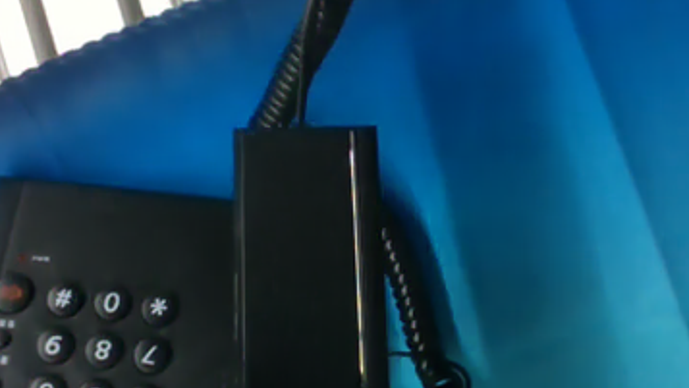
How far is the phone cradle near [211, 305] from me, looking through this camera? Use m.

It's about 0.329 meters away.

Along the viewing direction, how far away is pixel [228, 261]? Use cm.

Maybe 33.4 centimeters.

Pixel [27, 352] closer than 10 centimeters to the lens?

no

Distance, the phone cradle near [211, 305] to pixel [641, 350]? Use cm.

Close to 17.3 centimeters.

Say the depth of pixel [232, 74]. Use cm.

It's roughly 35.6 centimeters from the lens.

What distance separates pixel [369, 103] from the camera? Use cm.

Approximately 35.6 centimeters.

